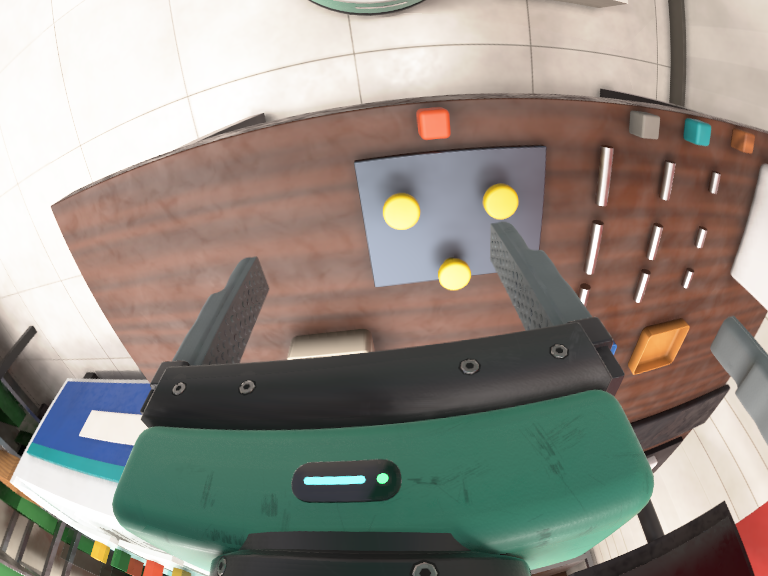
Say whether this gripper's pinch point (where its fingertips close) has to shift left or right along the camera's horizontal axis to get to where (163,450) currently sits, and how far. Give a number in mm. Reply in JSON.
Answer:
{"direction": "left", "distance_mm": 43}

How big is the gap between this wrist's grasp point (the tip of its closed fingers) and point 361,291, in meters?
0.261

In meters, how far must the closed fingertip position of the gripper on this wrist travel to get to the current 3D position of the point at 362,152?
0.204

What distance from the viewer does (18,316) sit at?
1509mm

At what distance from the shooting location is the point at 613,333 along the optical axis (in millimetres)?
486

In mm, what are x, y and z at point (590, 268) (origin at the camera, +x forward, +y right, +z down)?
(396, 265, -25)

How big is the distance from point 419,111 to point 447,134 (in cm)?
3.3

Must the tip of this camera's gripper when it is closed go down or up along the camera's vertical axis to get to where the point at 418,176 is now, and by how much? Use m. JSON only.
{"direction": "up", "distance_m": 0.096}

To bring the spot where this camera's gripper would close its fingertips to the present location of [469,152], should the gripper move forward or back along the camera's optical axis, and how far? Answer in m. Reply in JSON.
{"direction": "forward", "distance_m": 0.157}

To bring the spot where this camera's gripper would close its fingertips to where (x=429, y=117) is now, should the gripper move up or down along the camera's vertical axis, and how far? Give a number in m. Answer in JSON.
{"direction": "up", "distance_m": 0.137}

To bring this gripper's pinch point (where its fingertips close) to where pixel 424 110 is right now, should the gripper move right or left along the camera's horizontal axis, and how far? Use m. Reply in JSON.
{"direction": "right", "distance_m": 0.041}

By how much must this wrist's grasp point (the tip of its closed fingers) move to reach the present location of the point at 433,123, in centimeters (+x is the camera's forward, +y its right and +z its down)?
(12.4, 4.9, -13.2)

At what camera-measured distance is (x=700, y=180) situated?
0.334 metres

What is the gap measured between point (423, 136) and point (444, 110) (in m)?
0.031

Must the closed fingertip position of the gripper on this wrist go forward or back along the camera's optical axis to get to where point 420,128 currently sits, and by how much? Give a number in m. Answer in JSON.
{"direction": "forward", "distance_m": 0.130}

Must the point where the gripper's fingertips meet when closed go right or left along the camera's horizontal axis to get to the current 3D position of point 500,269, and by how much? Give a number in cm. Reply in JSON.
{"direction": "right", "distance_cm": 5.6}

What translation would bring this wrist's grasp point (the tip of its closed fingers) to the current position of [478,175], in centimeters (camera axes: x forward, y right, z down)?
(17.0, 10.1, -9.9)

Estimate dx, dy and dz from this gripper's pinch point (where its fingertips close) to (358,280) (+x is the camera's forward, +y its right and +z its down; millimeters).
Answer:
(250, -25, 6)

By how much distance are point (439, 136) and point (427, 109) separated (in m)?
0.028

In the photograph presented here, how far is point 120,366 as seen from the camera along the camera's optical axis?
1.744 m
